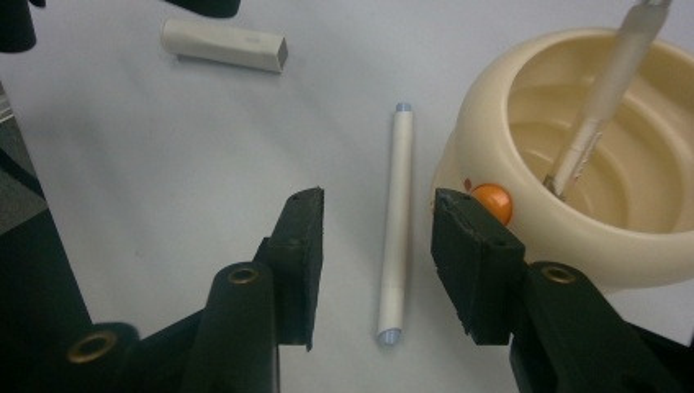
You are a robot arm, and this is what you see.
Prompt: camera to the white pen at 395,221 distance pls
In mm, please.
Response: 203 mm

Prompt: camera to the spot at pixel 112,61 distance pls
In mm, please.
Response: 272 mm

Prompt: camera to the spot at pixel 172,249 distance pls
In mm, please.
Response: 217 mm

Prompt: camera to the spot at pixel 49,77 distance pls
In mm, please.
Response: 270 mm

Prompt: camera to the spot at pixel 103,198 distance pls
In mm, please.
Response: 232 mm

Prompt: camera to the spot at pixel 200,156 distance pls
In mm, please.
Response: 238 mm

